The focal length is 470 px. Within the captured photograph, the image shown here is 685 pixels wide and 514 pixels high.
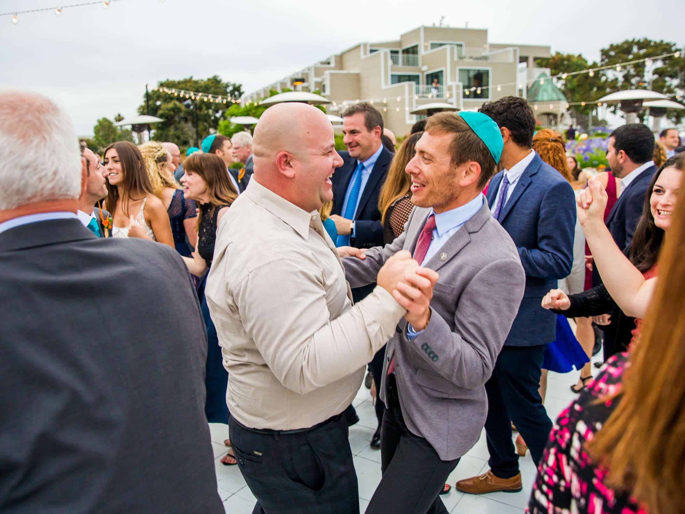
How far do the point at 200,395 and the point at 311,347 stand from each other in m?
0.31

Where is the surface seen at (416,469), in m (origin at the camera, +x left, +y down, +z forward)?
(-0.26, 0.73, 1.61)

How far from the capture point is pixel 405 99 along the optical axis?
103 ft

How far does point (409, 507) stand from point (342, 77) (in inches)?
1558

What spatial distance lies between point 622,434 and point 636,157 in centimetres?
381

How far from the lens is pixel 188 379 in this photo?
1164 millimetres

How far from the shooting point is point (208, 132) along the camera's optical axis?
32.0 metres

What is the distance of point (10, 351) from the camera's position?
86 centimetres

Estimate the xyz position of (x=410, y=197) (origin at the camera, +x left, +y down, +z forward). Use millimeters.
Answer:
(-438, -384, 3000)

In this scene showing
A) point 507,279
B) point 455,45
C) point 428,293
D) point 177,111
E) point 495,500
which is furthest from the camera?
point 455,45

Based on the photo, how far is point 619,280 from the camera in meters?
1.66

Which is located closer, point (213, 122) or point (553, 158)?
point (553, 158)

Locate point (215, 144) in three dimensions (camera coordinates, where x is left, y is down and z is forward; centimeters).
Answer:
(178, -158, 665)

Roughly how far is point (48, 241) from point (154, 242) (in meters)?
0.23

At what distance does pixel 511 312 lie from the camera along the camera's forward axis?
1.61 meters

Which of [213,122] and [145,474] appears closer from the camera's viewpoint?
[145,474]

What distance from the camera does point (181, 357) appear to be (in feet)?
3.76

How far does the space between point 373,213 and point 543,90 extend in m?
34.3

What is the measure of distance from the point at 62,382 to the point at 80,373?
0.04 meters

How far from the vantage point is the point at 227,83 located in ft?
119

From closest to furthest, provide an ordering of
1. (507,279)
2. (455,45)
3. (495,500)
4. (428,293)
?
(428,293), (507,279), (495,500), (455,45)

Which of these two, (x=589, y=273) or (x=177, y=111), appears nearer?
(x=589, y=273)

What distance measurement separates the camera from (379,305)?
131 centimetres
